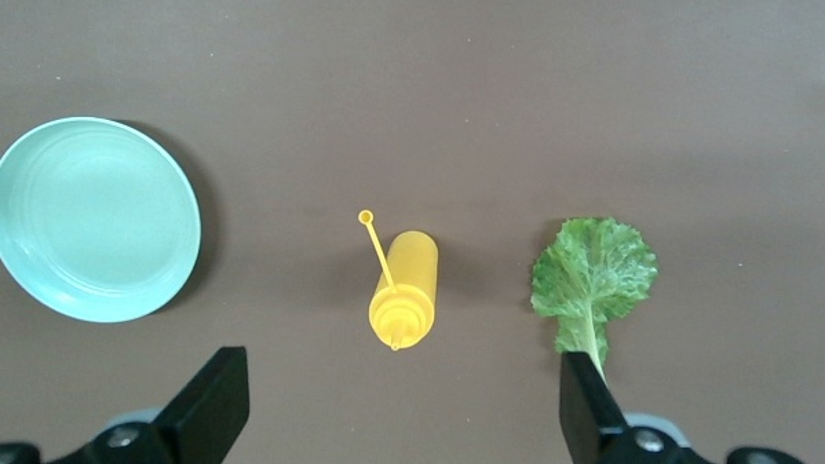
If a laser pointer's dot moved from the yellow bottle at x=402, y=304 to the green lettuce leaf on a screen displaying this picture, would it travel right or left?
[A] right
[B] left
A
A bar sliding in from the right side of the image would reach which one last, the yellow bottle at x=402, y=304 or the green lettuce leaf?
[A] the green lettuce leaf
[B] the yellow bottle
B
